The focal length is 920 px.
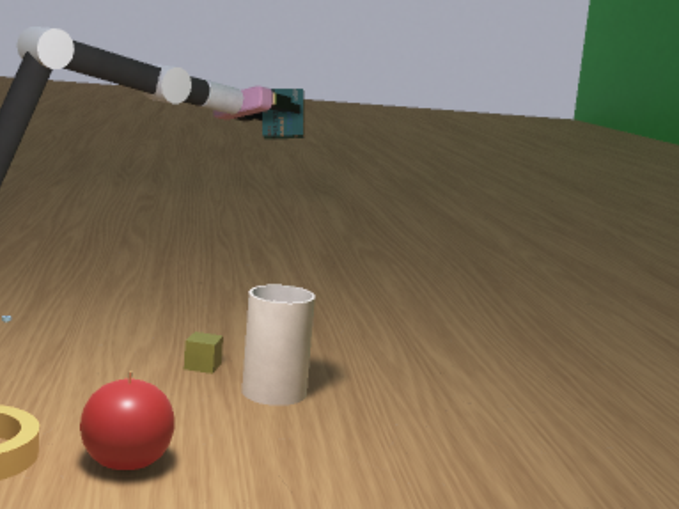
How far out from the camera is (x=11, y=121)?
1192 mm

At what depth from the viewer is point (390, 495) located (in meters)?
0.790

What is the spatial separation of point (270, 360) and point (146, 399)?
197 mm

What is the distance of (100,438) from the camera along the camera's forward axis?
75.4 cm

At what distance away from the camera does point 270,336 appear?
937 mm

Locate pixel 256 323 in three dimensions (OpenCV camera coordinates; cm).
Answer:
(-8.6, 7.0, 94.2)

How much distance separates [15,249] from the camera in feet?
4.811

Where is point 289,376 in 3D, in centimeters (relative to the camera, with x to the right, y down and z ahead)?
(-5.2, 12.5, 95.0)

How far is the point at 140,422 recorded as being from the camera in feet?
2.480

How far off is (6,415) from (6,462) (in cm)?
7.5

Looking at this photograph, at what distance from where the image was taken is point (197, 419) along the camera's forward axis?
0.901m

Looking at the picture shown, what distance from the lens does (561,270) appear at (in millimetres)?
1672

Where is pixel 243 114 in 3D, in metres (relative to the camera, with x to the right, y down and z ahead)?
(-0.157, -0.227, 1.479)

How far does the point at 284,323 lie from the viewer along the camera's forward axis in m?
0.933
